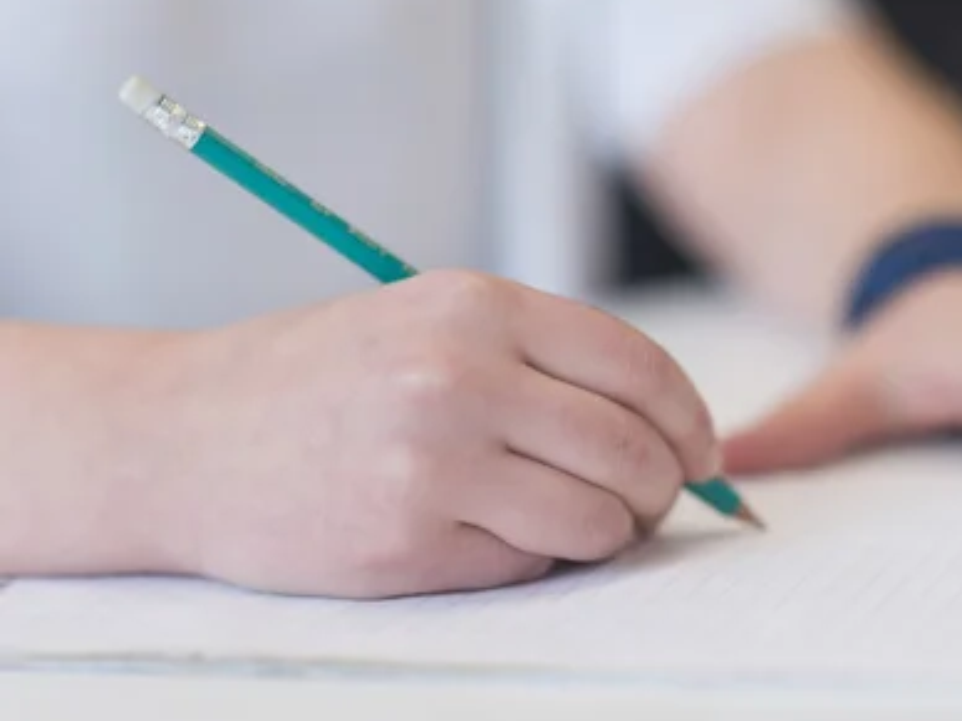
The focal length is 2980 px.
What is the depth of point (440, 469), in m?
0.643
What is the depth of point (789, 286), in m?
0.986
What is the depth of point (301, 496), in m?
0.649
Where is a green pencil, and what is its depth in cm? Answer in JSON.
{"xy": [323, 221], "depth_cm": 65.7}
